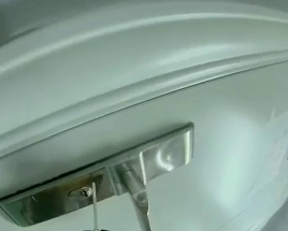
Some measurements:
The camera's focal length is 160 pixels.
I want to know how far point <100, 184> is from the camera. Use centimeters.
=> 21.5
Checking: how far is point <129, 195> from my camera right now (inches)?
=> 10.5
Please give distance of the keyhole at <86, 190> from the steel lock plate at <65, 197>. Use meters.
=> 0.034
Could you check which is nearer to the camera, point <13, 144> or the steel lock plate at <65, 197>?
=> point <13, 144>
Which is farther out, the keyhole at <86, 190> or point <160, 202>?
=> point <160, 202>
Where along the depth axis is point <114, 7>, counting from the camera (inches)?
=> 5.9
